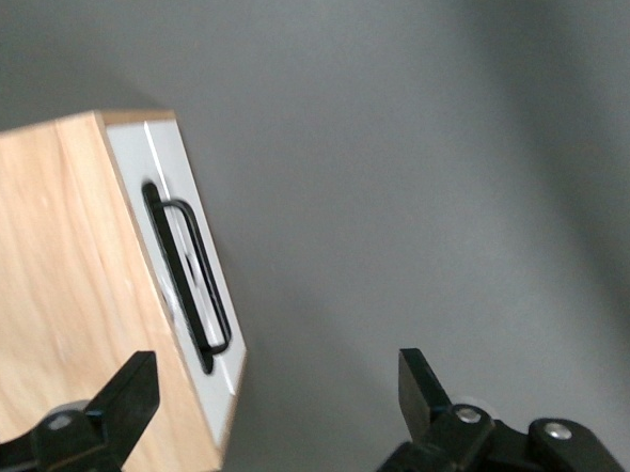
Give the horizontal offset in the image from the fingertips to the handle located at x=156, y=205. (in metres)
Left: 0.127 metres.
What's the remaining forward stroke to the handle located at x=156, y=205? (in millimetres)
221 millimetres.
